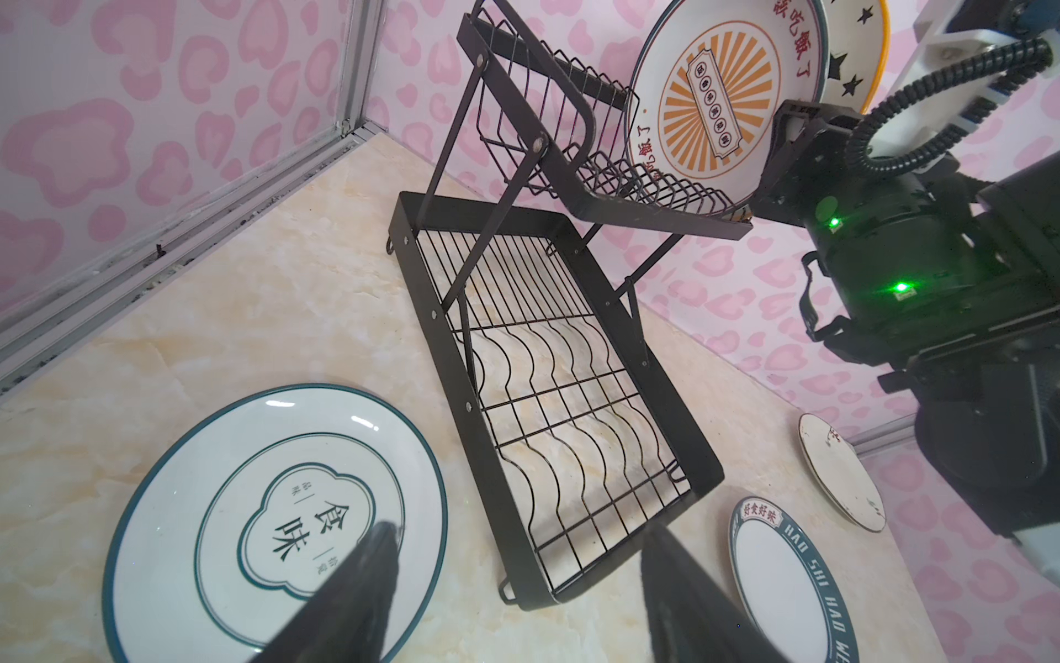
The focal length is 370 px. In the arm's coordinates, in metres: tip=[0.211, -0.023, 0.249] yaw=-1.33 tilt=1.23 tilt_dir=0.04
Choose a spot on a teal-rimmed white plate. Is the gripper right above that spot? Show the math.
Teal-rimmed white plate: pixel (259, 500)
Spot straight below the gripper: (341, 627)
Error right in the picture ≈ -0.074 m
Error up in the picture ≈ 0.066 m
Picture right, in the arm's axes = (cos(yaw), sin(yaw)) = (cos(-1.33), sin(-1.33)) = (0.238, -0.971)
Picture up, in the arm's axes = (-sin(yaw), cos(yaw)) = (0.971, 0.238)
Move = error right × picture right + error up × picture up = -0.074 × (0.238, -0.971) + 0.066 × (0.971, 0.238) = (0.046, 0.088) m
Target = tip + move = (0.211, -0.023) + (0.046, 0.088) = (0.257, 0.065) m
Distance to move = √(0.046² + 0.088²) = 0.099 m
Lined up (within 0.02 m)? 0.099 ≥ 0.02, so no
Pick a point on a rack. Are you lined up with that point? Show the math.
Rack: pixel (587, 450)
Spot straight below the gripper: (341, 627)
Error right in the picture ≈ 0.213 m
Error up in the picture ≈ 0.152 m
Picture right, in the arm's axes = (cos(yaw), sin(yaw)) = (cos(-1.33), sin(-1.33)) = (0.238, -0.971)
Picture up, in the arm's axes = (-sin(yaw), cos(yaw)) = (0.971, 0.238)
Move = error right × picture right + error up × picture up = 0.213 × (0.238, -0.971) + 0.152 × (0.971, 0.238) = (0.198, -0.171) m
Target = tip + move = (0.211, -0.023) + (0.198, -0.171) = (0.409, -0.194) m
Distance to move = √(0.198² + (-0.171)²) = 0.262 m
Lined up (within 0.02 m)? 0.262 ≥ 0.02, so no
